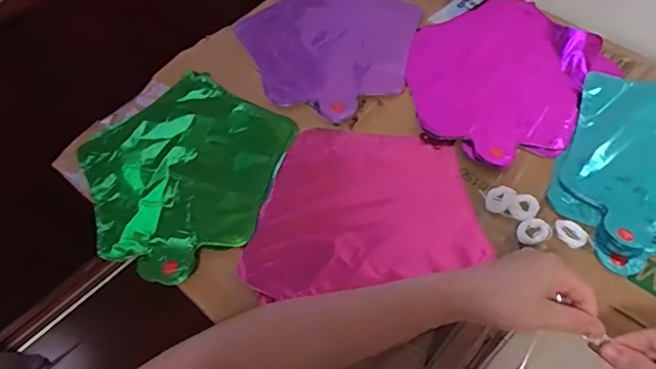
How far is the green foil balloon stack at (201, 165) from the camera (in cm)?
59.7
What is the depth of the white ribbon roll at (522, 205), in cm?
53.5
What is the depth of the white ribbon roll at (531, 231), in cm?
51.5
